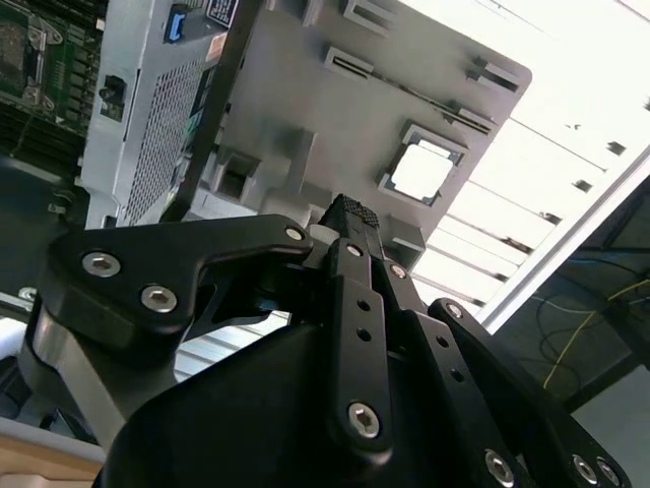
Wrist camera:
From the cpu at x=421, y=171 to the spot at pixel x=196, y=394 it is 12.3 inches.
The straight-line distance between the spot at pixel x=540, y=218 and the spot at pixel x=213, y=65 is 12.9 inches.
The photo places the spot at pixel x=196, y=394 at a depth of 2.5 inches.
